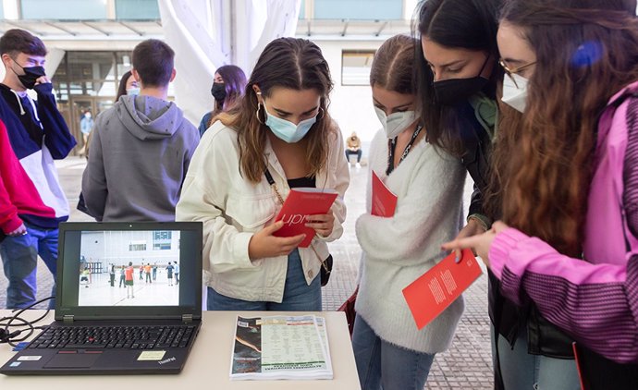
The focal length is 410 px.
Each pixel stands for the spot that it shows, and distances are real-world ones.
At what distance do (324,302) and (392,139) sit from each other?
6.16ft

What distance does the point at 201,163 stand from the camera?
1.17m

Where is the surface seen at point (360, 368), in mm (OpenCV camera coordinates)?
(130, 549, 1313)

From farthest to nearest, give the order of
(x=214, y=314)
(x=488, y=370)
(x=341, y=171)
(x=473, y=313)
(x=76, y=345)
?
1. (x=473, y=313)
2. (x=488, y=370)
3. (x=341, y=171)
4. (x=214, y=314)
5. (x=76, y=345)

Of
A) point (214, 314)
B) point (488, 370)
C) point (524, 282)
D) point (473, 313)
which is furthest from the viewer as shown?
point (473, 313)

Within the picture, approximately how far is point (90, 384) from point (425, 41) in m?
1.07

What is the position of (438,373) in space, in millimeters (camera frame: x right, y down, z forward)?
(614, 918, 2127)

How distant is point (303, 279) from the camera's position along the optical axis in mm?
1273

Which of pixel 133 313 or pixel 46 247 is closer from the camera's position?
pixel 133 313

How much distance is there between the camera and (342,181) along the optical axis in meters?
1.41

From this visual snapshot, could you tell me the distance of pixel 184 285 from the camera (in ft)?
3.45

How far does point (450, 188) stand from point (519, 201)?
0.34m

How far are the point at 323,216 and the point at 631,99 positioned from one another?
2.42 ft

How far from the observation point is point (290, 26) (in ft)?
6.80

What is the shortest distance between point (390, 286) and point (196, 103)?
152cm

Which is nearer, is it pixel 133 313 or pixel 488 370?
pixel 133 313

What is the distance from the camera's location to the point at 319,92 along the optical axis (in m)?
1.19

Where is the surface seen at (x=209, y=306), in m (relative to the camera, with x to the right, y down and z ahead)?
(-0.35, 0.36, 1.32)

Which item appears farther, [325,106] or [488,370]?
[488,370]

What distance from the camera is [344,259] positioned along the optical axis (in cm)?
384

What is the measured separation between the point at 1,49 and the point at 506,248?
8.21 feet

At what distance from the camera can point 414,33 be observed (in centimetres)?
110

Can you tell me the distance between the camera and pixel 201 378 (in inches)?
34.3
